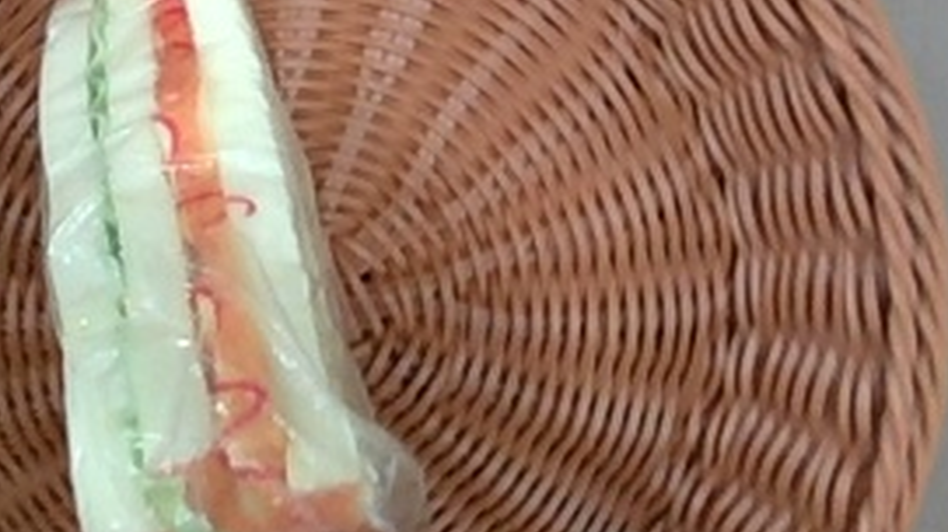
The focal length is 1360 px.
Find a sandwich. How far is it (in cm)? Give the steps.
Location: (194, 281)
Opposite edges: (58, 325), (320, 228)
Size in the image = √((320 - 58)² + (325 - 228)²) = 279 px
Physical size ≈ 5.3 cm
Distance = focal length × physical size / size in the image = 1360 × 5.3 / 279 = 25.8 cm
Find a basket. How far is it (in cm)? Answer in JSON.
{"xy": [694, 281], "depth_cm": 33.6}
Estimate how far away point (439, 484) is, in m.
0.341
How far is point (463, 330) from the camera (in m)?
0.337
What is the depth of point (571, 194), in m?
0.332
